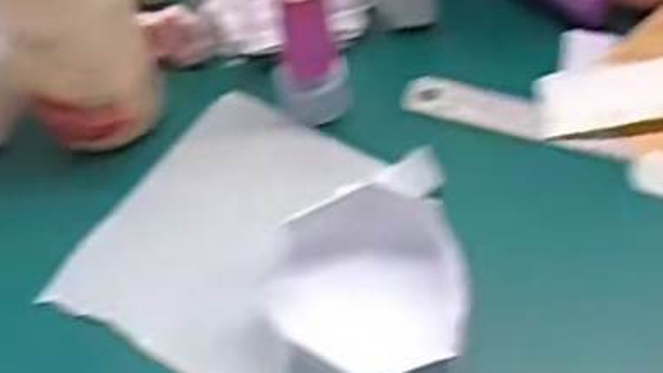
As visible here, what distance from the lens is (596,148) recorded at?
37.8 centimetres

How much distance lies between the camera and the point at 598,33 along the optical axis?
1.308ft

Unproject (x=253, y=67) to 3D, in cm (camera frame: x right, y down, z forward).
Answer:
(-2.9, -4.4, 41.0)

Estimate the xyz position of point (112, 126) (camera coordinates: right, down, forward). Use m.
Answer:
(-0.075, -0.021, 0.380)

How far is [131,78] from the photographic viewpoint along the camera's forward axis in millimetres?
372

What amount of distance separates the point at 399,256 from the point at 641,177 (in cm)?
9.8

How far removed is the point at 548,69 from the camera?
0.396 m

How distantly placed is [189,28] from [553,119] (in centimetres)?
13.6

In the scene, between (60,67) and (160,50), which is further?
(160,50)

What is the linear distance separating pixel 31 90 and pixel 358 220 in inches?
4.58

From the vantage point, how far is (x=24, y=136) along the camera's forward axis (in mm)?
400

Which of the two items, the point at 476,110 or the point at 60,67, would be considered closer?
the point at 60,67

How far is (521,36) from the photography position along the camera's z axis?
1.337 ft

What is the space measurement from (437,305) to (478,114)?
0.095 meters

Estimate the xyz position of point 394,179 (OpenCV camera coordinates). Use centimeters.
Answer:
(2.1, -0.2, 36.5)

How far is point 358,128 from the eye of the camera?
1.286 feet

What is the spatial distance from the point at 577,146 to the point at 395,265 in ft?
0.303

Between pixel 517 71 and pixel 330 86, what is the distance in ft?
0.234

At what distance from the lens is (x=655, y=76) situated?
14.94 inches

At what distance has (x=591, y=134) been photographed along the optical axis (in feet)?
1.242
